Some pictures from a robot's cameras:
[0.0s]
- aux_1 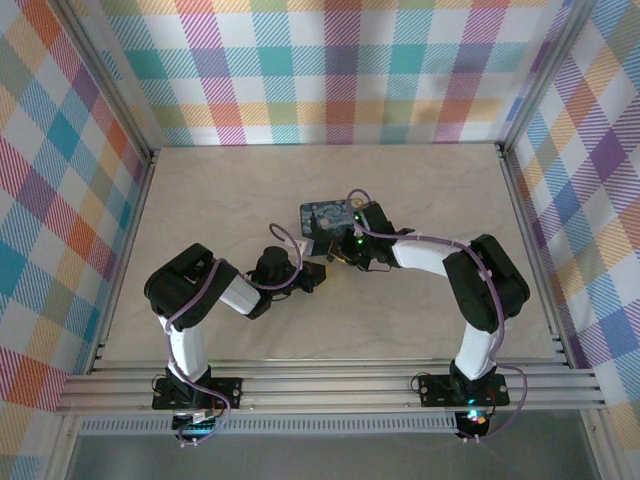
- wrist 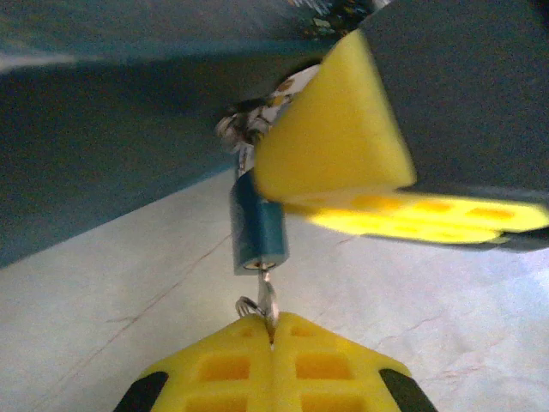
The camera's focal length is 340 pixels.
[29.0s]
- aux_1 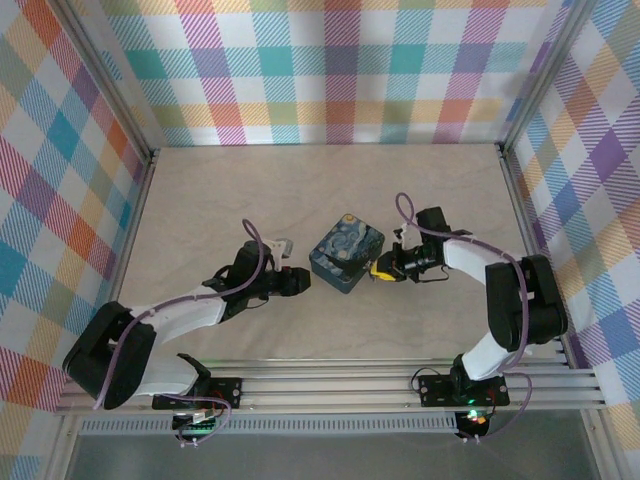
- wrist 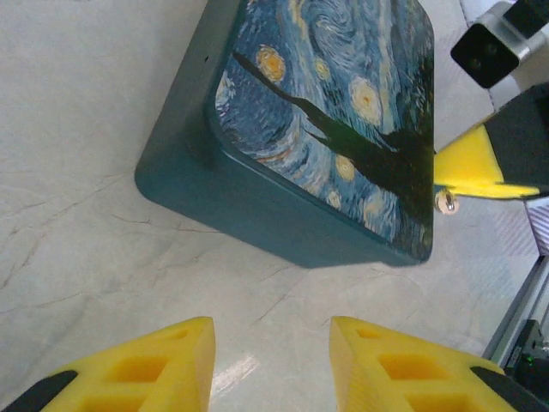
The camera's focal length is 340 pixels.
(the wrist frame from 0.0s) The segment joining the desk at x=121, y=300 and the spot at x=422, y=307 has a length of 16.4 centimeters.
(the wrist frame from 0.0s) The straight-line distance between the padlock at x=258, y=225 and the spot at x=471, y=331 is 20.0 centimeters.
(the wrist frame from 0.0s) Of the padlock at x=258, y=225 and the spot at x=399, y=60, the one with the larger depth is the padlock at x=258, y=225.
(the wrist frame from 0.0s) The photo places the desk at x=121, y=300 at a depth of 9.8 centimeters.
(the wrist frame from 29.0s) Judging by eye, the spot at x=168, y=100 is 16.0 centimeters from the camera.
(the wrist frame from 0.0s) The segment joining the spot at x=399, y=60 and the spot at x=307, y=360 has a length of 6.2 centimeters.
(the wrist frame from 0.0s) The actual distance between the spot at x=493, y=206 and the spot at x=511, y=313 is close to 27.0 centimeters.
